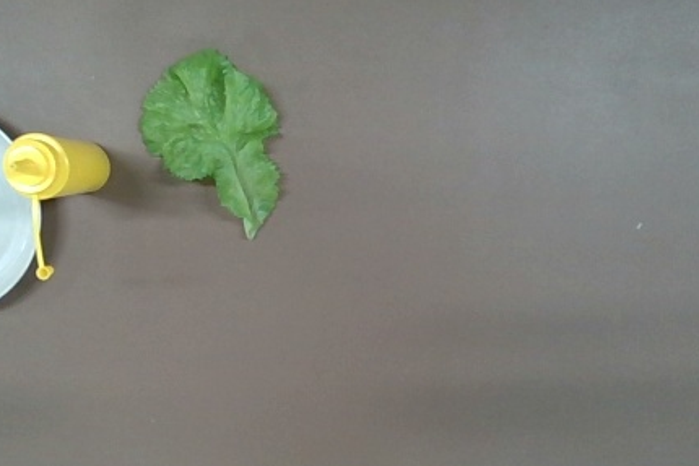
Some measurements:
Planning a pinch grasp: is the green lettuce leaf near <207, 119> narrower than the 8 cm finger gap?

no

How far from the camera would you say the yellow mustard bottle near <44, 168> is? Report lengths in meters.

0.451

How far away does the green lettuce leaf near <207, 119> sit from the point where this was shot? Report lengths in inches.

22.7

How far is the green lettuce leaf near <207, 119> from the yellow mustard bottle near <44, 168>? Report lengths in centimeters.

17.7

